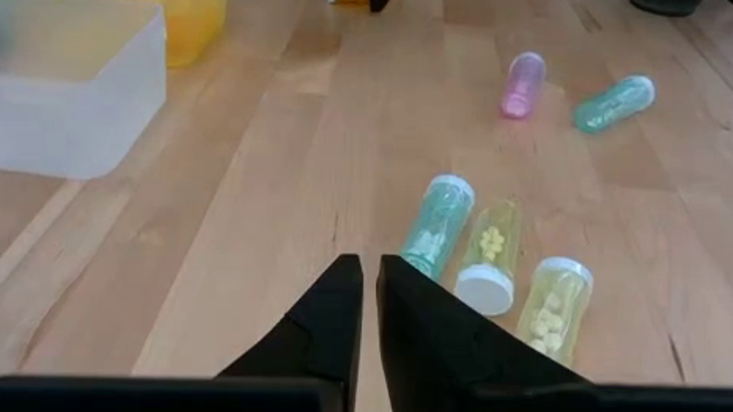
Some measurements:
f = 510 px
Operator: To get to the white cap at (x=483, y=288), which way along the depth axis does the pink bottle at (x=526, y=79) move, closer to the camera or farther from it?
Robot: closer
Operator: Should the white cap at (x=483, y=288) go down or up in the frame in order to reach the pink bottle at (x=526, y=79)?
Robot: up
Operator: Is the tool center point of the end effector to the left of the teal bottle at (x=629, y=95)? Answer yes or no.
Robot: yes
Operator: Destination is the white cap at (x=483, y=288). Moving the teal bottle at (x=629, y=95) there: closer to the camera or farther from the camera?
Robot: closer
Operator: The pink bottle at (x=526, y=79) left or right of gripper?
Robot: right
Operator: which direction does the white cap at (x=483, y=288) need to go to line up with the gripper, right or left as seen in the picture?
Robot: left
